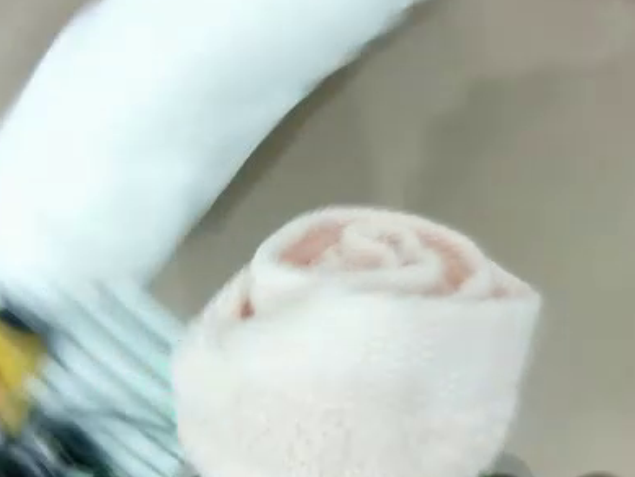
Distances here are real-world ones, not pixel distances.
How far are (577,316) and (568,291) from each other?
15 millimetres

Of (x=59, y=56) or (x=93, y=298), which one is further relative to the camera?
(x=93, y=298)

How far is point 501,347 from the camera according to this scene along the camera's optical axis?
9.5 cm

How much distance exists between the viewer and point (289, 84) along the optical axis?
0.625ft

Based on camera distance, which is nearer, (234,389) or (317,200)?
(234,389)

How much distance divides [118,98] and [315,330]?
0.119 meters

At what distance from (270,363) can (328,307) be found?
0.042 feet

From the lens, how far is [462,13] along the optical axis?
9.13 inches

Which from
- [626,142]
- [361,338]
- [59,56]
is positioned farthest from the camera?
[626,142]

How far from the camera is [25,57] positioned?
24.9 cm

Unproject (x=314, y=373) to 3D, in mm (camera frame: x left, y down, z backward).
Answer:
(1, 20, -89)

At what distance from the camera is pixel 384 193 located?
0.260 metres

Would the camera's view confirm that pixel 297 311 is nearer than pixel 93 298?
Yes

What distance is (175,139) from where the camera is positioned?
18.6 cm

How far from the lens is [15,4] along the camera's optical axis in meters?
0.241

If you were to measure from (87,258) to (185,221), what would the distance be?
0.039 metres

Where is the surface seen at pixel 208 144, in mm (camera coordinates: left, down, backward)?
(36, -31, -192)

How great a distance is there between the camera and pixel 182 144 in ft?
0.617

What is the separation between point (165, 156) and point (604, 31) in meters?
0.189

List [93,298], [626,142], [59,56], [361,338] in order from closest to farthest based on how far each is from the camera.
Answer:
[361,338]
[59,56]
[626,142]
[93,298]

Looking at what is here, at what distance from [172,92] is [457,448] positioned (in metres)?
0.134

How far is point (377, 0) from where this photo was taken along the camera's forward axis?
174 millimetres

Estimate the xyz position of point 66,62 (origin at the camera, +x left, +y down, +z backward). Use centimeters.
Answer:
(8.2, -5.7, -17.6)
